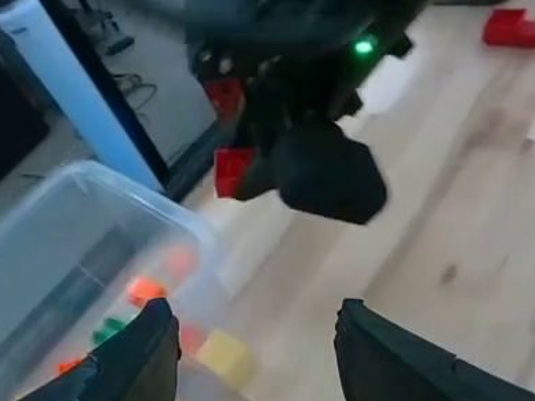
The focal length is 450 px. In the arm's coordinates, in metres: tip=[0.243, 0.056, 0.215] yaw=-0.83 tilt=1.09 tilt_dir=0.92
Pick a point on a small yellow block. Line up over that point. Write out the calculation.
Small yellow block: pixel (224, 354)
Spot straight below the gripper: below the picture
Offset right in the picture ≈ -0.076 m
Offset up in the picture ≈ 0.099 m
Picture right, in the arm's axes = (cos(yaw), sin(yaw)) = (cos(-0.83), sin(-0.83)) = (0.675, -0.738)
Picture up, in the arm's axes = (-sin(yaw), cos(yaw)) = (0.738, 0.675)
Move = offset right × picture right + offset up × picture up = -0.076 × (0.675, -0.738) + 0.099 × (0.738, 0.675) = (0.022, 0.123) m
Target = tip + move = (0.243, 0.056) + (0.022, 0.123) = (0.265, 0.179) m
Distance to move = √(0.022² + 0.123²) = 0.125 m
Lined up before the move (within 0.02 m)? 0.125 ≥ 0.02, so no
